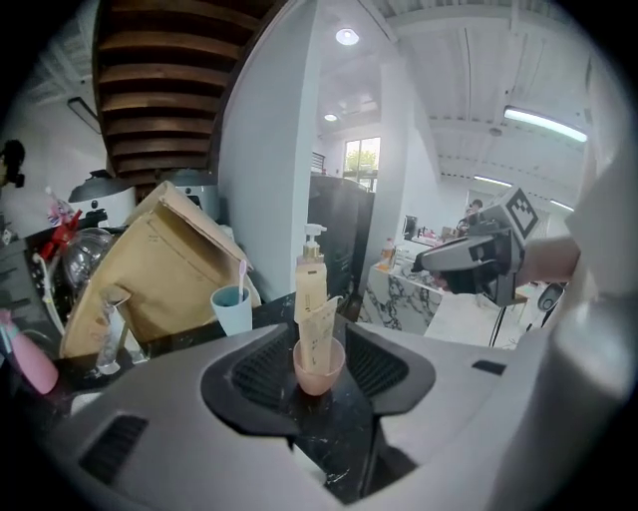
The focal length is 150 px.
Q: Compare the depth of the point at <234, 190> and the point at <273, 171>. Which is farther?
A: point at <234, 190>
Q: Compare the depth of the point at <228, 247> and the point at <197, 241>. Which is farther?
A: point at <228, 247>
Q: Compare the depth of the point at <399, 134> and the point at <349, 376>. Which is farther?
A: point at <399, 134>
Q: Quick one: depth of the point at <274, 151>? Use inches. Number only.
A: 28.0
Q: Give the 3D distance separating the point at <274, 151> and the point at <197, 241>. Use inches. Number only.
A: 27.2
